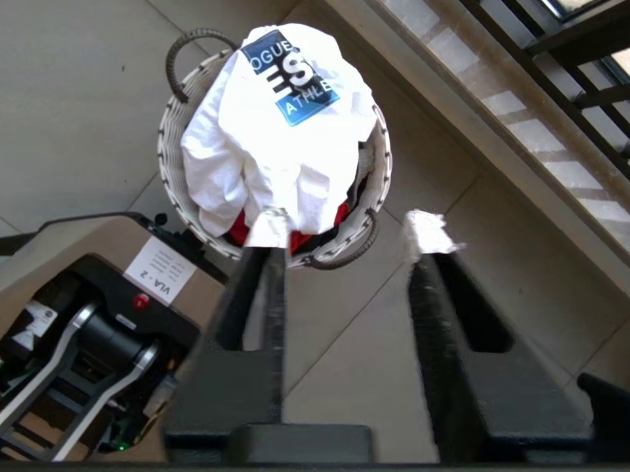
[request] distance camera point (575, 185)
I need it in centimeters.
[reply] 77.3 cm
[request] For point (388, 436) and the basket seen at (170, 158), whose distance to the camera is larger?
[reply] point (388, 436)
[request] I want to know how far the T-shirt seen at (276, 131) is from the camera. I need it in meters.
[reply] 0.599 m
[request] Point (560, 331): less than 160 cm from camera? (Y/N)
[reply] Y
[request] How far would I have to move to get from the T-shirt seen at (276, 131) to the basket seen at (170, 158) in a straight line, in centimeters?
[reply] 19.2 cm
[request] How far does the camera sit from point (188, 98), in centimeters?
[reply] 66.2 cm
